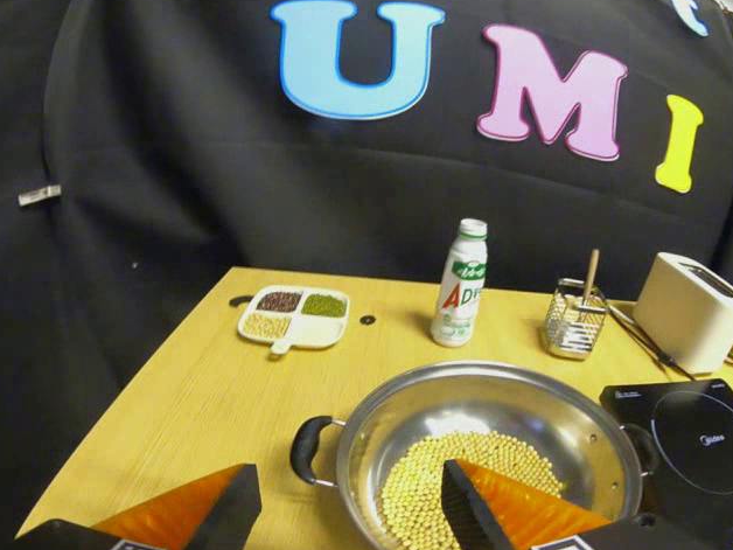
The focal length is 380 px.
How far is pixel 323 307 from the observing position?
0.587 m

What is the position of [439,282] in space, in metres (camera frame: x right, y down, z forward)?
(0.166, 0.017, 0.838)

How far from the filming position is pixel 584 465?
11.10 inches

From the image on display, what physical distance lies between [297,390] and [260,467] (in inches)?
5.02

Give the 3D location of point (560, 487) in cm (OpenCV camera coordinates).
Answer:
(19.8, 23.4, 27.8)

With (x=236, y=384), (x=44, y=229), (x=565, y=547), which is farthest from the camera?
(x=44, y=229)

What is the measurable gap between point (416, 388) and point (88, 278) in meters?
0.727

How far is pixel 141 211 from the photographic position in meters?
0.672

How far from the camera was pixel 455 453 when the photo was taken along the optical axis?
332 millimetres

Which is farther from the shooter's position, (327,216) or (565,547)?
(327,216)

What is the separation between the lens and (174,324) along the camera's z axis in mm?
800

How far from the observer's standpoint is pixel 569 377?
0.466m

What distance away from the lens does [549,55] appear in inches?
23.41

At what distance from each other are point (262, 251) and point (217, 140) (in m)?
0.279

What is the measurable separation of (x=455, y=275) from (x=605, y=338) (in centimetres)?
34.0

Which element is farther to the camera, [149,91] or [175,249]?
[175,249]

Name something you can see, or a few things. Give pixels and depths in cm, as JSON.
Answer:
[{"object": "tabletop", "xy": [209, 396], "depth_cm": 39.0}, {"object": "pot", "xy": [495, 454], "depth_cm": 32.9}, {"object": "divided dish", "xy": [293, 314], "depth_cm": 55.4}]

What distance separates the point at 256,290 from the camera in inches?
26.11
